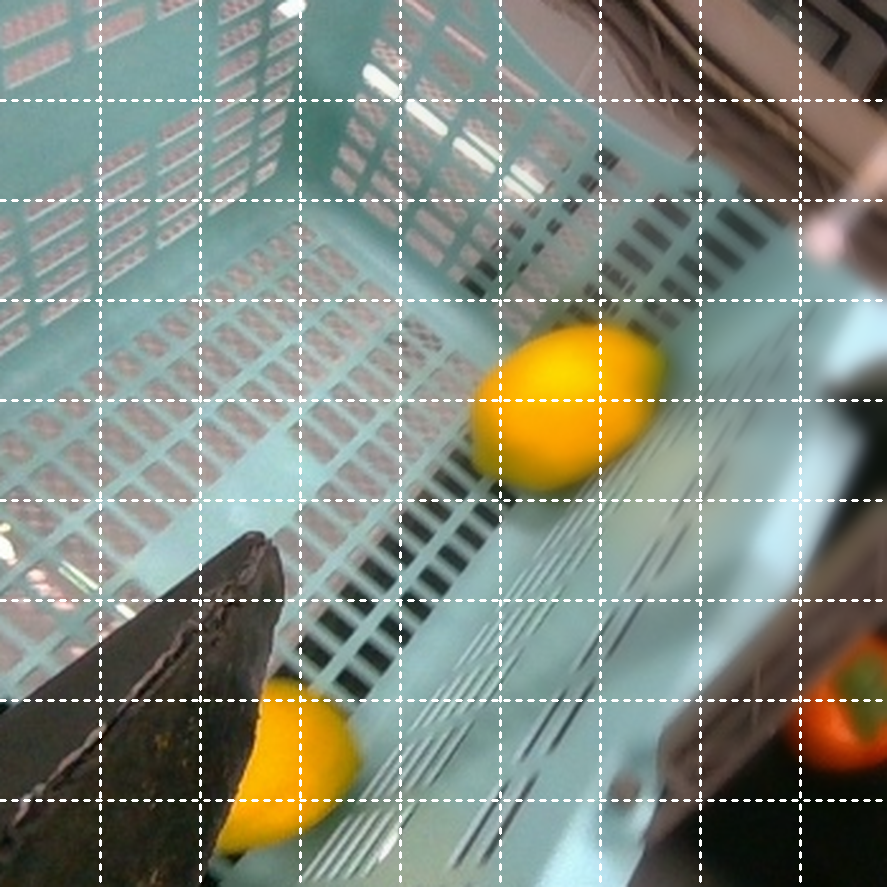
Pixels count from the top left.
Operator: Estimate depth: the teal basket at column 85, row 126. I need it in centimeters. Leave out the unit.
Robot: 34.0
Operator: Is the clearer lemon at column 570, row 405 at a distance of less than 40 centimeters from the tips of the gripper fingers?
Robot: yep
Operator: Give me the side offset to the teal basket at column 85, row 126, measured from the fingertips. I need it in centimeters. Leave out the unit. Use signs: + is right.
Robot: -17.9
